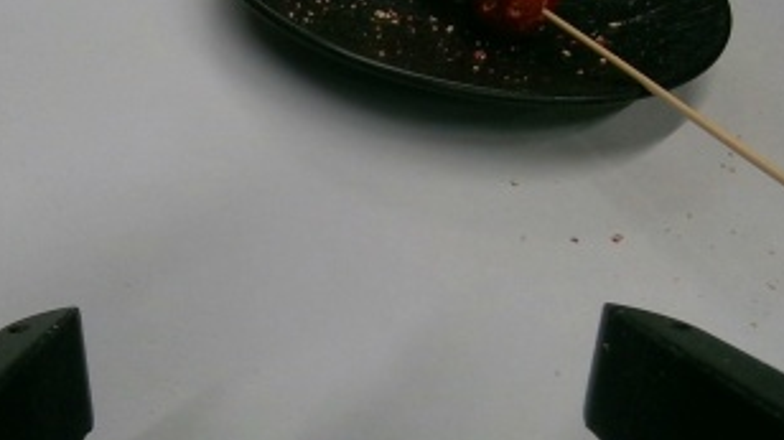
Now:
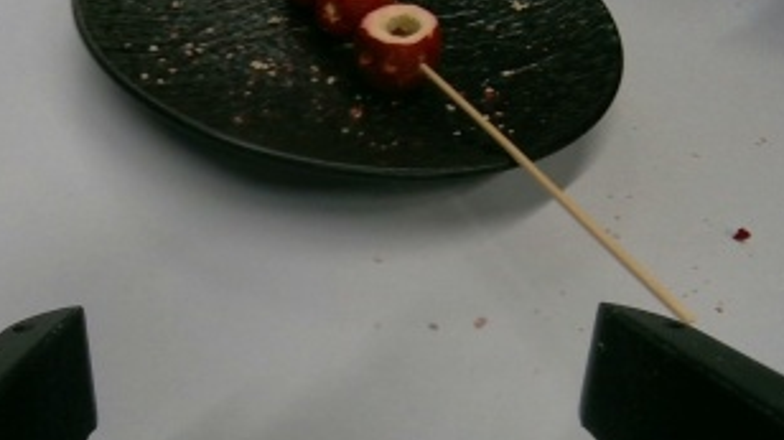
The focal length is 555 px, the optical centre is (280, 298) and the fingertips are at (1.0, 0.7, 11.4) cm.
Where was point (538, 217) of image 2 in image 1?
[658, 152]
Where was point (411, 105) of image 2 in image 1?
[529, 51]
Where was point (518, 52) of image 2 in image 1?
[621, 6]
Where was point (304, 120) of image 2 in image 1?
[435, 59]
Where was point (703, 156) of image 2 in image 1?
out of view
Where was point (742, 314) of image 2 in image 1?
out of view
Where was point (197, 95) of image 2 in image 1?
[335, 35]
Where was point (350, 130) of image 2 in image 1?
[480, 68]
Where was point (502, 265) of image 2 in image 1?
[629, 191]
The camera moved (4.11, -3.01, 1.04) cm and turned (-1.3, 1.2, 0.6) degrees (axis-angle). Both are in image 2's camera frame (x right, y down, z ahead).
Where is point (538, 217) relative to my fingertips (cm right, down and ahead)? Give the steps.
Same point in image 1: (658, 152)
Lens distortion: small
With the camera's turn undone = (658, 152) rotated by (1.3, -1.2, -0.6) degrees = (642, 137)
Parallax in x = 642 - 538 = 104 px
Pixels from centre = 642 - 280 = 362 px
Depth = (focal length * move right - pixels from centre * move ahead) / parallax = (555 * 4.11 - 362 * 1.04) / 104 = (2281.05 - 376.48) / 104 = 1904.57 / 104 = 18.3 cm
Right of the camera = (x - centre x) * depth / focal length = (538 - 280) * 18.3 / 555 = 8.5 cm
Down from the camera = (y - centre y) * depth / focal length = (217 - 298) * 18.3 / 555 = -2.7 cm
From the fingertips = (right, down, depth) - fingertips = (8.5, -2.7, 18.3) - (1.0, 0.7, 11.4) = (7.5, -3.4, 6.9) cm
Is that point where the fingertips would close? no
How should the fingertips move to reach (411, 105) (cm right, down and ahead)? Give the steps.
Same point in image 1: (529, 51)
Lens distortion: small
With the camera's turn undone = (529, 51) rotated by (1.3, -1.2, -0.6) degrees = (515, 36)
Parallax in x = 515 - 411 = 104 px
Pixels from centre = 515 - 280 = 235 px
Depth = (focal length * move right - pixels from centre * move ahead) / parallax = (555 * 4.11 - 235 * 1.04) / 104 = (2281.05 - 244.4) / 104 = 2036.65 / 104 = 19.6 cm
Right of the camera = (x - centre x) * depth / focal length = (411 - 280) * 19.6 / 555 = 4.6 cm
Down from the camera = (y - centre y) * depth / focal length = (105 - 298) * 19.6 / 555 = -6.8 cm
From the fingertips = (right, down, depth) - fingertips = (4.6, -6.8, 19.6) - (1.0, 0.7, 11.4) = (3.6, -7.5, 8.2) cm
Is that point where the fingertips would close? no
